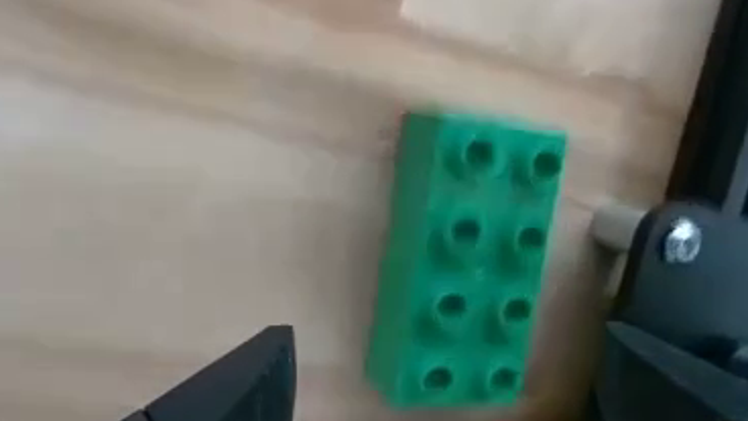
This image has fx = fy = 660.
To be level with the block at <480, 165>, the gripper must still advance 4.1 centimetres.
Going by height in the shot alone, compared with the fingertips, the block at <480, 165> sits higher.
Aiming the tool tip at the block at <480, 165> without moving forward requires 0.8 centimetres right and 2.1 centimetres up.
